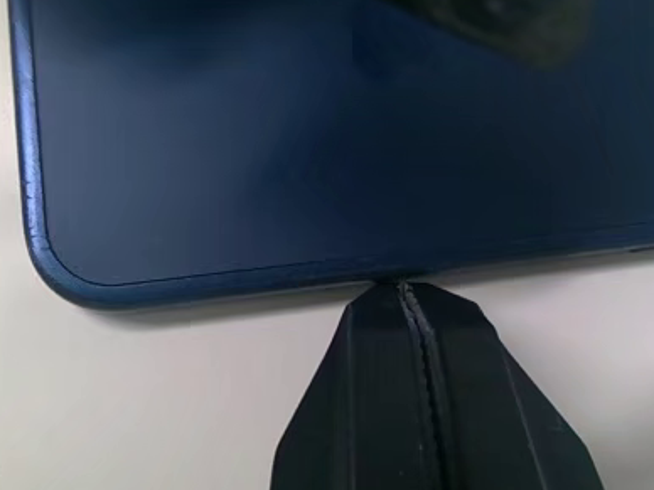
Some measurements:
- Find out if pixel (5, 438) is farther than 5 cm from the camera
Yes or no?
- Yes.
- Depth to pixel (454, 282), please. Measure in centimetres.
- ~9.9 cm.
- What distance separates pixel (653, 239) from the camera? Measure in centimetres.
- ~9.7 cm.
